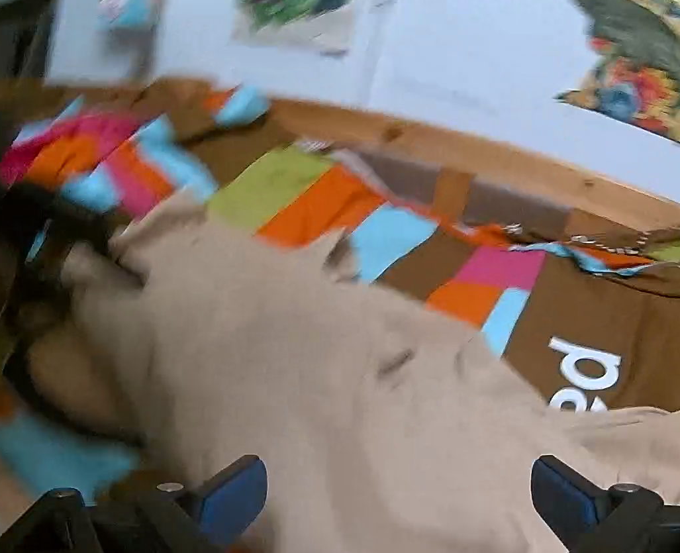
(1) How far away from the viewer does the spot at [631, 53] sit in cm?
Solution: Estimated at 55.3 centimetres.
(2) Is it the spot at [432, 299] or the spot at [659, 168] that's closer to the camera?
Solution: The spot at [432, 299] is closest.
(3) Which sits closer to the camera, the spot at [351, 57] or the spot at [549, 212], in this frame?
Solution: I'd say the spot at [549, 212].
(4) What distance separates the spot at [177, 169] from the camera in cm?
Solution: 57.0 centimetres.
